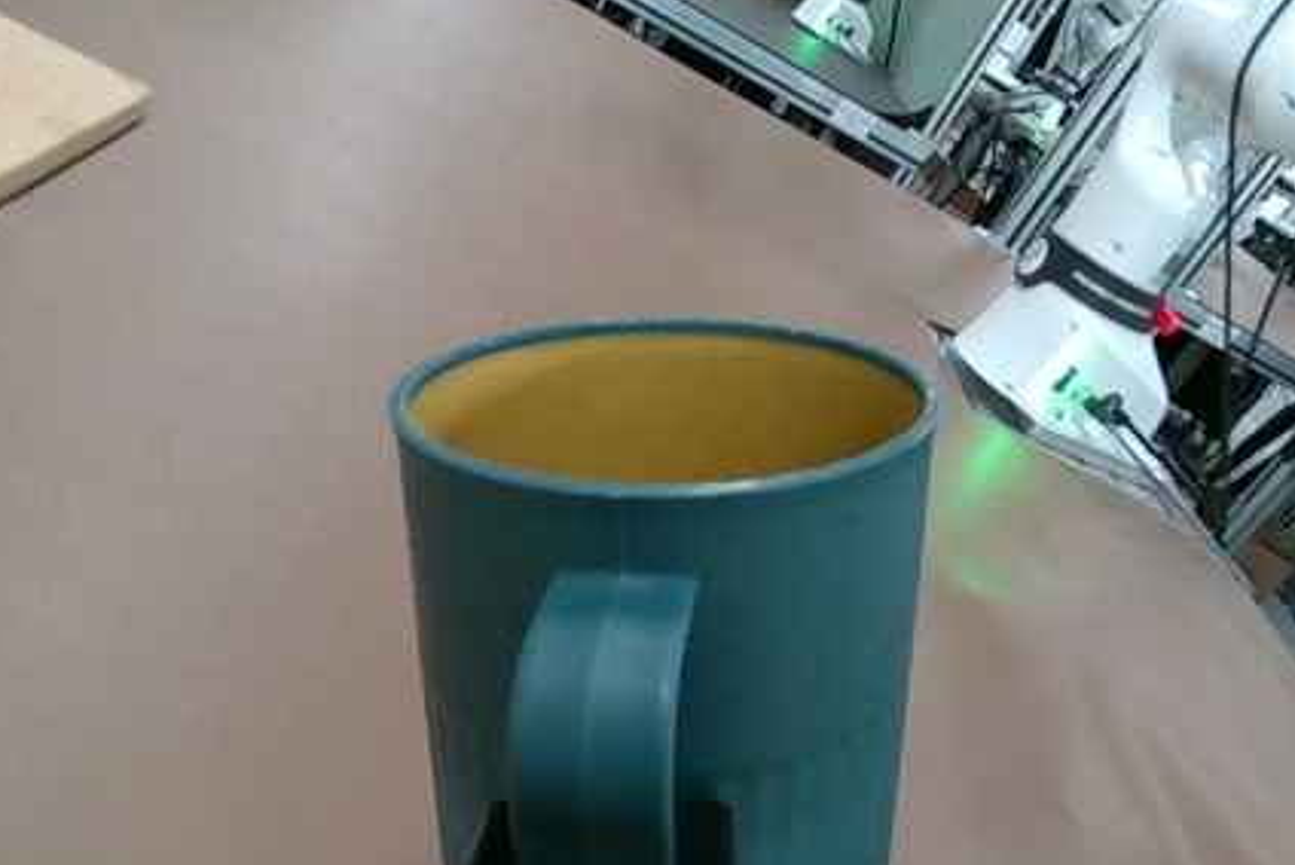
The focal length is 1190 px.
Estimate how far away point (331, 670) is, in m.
0.404
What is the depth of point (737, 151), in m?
1.359
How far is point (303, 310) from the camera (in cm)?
58.8
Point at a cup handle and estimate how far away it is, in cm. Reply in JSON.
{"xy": [590, 747], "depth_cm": 11.8}
